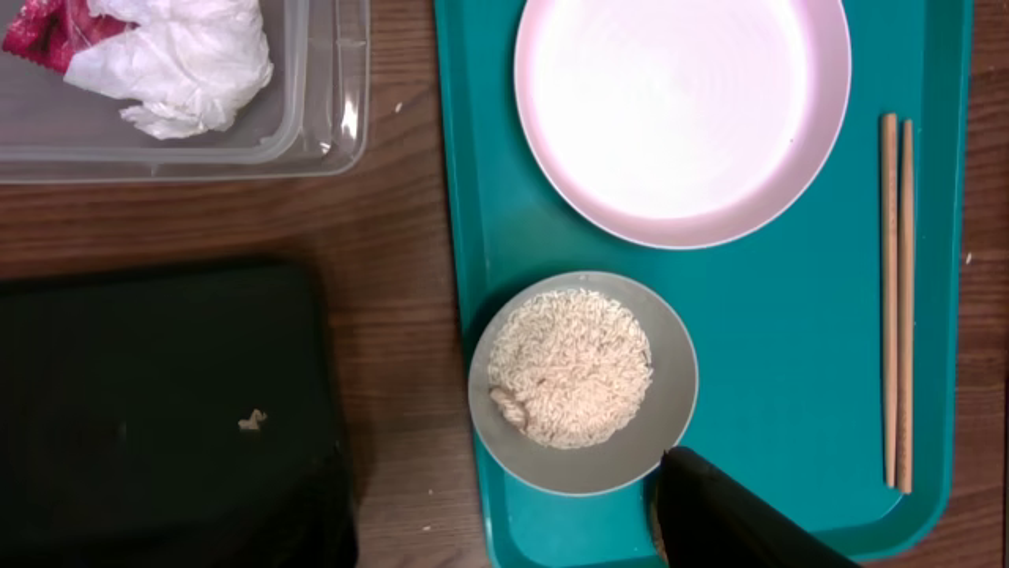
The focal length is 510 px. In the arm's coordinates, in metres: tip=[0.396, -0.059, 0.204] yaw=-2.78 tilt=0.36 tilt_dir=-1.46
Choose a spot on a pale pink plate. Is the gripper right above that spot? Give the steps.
Pale pink plate: pixel (681, 93)
Where the gripper would land: (471, 307)
Offset right in the picture ≈ 0.120 m
Offset up in the picture ≈ 0.122 m
Picture right, in the arm's axes = (cos(yaw), sin(yaw)) = (cos(-2.78), sin(-2.78)) = (-0.935, -0.354)
Picture up, in the arm's axes = (-sin(yaw), cos(yaw)) = (0.354, -0.935)
Move = offset right × picture right + offset up × picture up = 0.120 × (-0.935, -0.354) + 0.122 × (0.354, -0.935) = (-0.069, -0.157) m
Goal = tip + move = (0.396, -0.059) + (-0.069, -0.157) = (0.327, -0.216) m
Length of the move = √((-0.069)² + (-0.157)²) = 0.171 m
Lined up (within 0.02 m)? 0.171 ≥ 0.02, so no
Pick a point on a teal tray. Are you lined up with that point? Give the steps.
Teal tray: pixel (773, 294)
Where the gripper would land: (471, 307)
Offset right in the picture ≈ 0.186 m
Offset up in the picture ≈ 0.006 m
Picture right, in the arm's axes = (cos(yaw), sin(yaw)) = (cos(-2.78), sin(-2.78)) = (-0.935, -0.354)
Picture up, in the arm's axes = (-sin(yaw), cos(yaw)) = (0.354, -0.935)
Move = offset right × picture right + offset up × picture up = 0.186 × (-0.935, -0.354) + 0.006 × (0.354, -0.935) = (-0.172, -0.071) m
Goal = tip + move = (0.396, -0.059) + (-0.172, -0.071) = (0.224, -0.130) m
Length of the move = √((-0.172)² + (-0.071)²) = 0.186 m
Lined up (within 0.02 m)? 0.186 ≥ 0.02, so no
